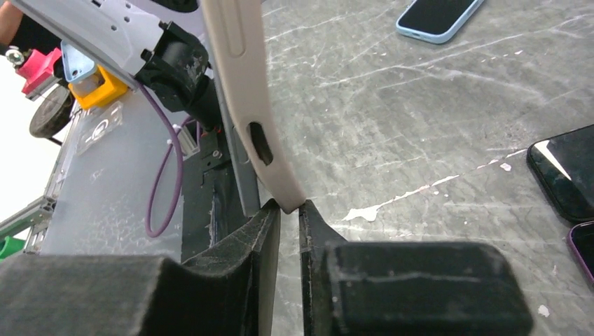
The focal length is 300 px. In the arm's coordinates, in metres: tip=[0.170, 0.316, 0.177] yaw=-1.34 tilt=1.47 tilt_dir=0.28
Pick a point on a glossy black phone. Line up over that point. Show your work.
Glossy black phone: at (580, 238)
Spot straight below the gripper: (380, 277)
Offset right in the picture ≈ 0.145 m
Offset up in the picture ≈ 0.008 m
Picture right, in the arm's axes = (cos(yaw), sin(yaw)) = (cos(-1.34), sin(-1.34)) = (0.229, -0.973)
Picture up, in the arm's axes = (-sin(yaw), cos(yaw)) = (0.973, 0.229)
Move = offset right · picture right + offset up · picture up = 0.145 · (0.229, -0.973) + 0.008 · (0.973, 0.229) = (0.041, -0.139) m
Target = tip + move = (0.170, 0.316) + (0.041, -0.139) = (0.211, 0.177) m
Length of the move = √(0.041² + (-0.139)²) = 0.145 m
Lined up already (within 0.02 m)? 0.145 ≥ 0.02, so no
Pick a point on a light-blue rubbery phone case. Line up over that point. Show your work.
Light-blue rubbery phone case: at (433, 38)
Spot straight below the gripper: (380, 277)
Offset right in the picture ≈ 0.104 m
Offset up in the picture ≈ 0.249 m
Picture right, in the arm's axes = (cos(yaw), sin(yaw)) = (cos(-1.34), sin(-1.34)) = (0.229, -0.973)
Picture up, in the arm's axes = (-sin(yaw), cos(yaw)) = (0.973, 0.229)
Move = offset right · picture right + offset up · picture up = 0.104 · (0.229, -0.973) + 0.249 · (0.973, 0.229) = (0.266, -0.044) m
Target = tip + move = (0.170, 0.316) + (0.266, -0.044) = (0.436, 0.272) m
Length of the move = √(0.266² + (-0.044)²) = 0.270 m
Lined up already (within 0.02 m)? 0.270 ≥ 0.02, so no
